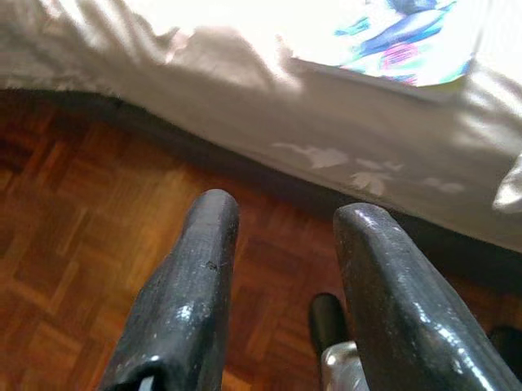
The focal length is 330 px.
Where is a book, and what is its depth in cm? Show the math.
Position in the image: (409, 46)
Edge pixels: (292, 50), (475, 50)
Apparent size = 475 - 292 = 183 px
Actual size ~ 16.3 cm
Distance from the camera = focal length * actual size / apparent size = 330 * 16.3 / 183 = 29.4 cm
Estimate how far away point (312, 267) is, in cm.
71.3
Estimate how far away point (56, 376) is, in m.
0.798
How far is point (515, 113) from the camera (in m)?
0.271
